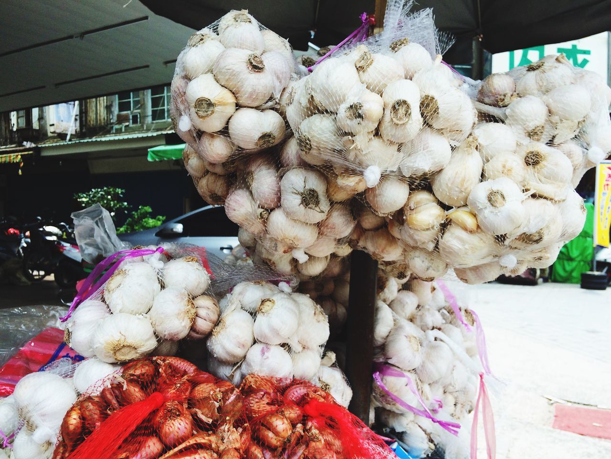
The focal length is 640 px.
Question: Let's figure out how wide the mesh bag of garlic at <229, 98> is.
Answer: ~0.144 m

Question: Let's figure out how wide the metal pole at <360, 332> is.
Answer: ~0.037 m

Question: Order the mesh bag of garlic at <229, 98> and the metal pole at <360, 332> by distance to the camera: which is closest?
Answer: the mesh bag of garlic

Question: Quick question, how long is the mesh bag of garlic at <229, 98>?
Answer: ~0.233 m

